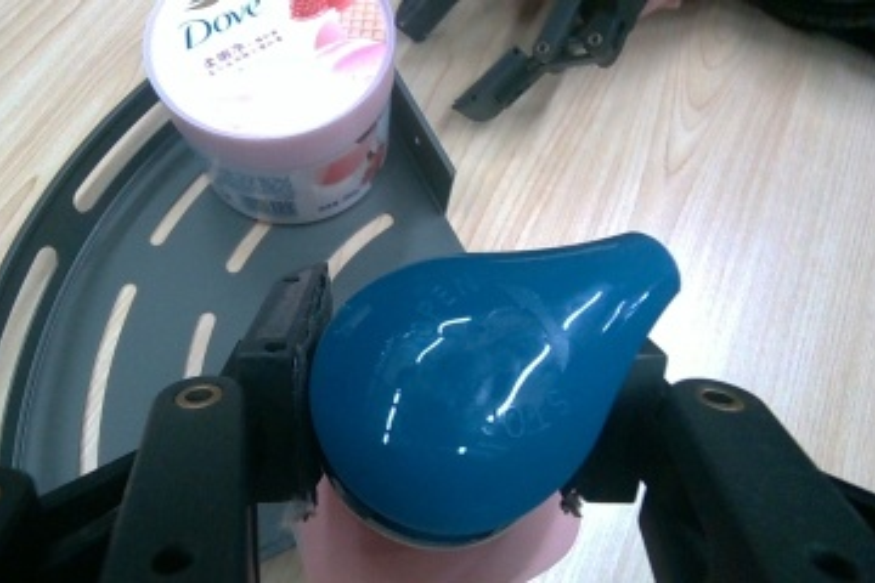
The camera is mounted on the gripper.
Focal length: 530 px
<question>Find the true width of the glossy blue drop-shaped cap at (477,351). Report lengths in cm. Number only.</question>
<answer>4.6</answer>
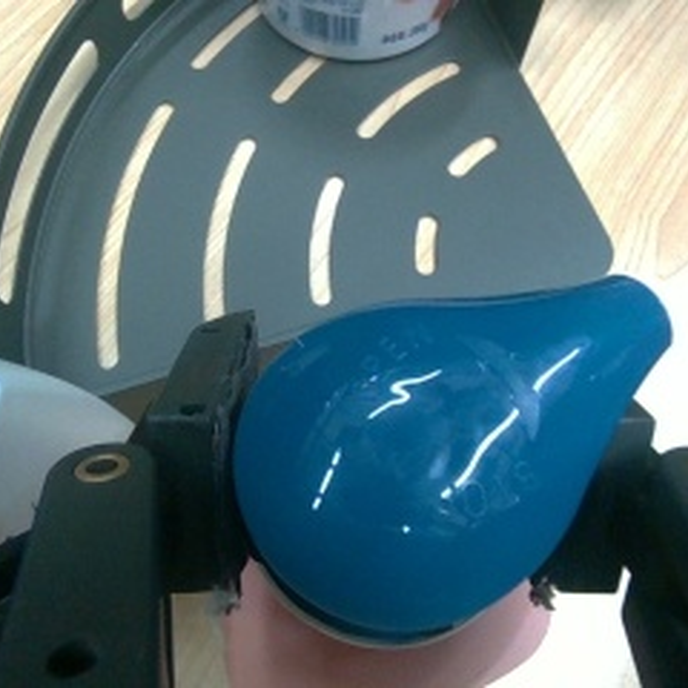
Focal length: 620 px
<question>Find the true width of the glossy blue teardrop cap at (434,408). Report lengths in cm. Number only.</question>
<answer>4.7</answer>
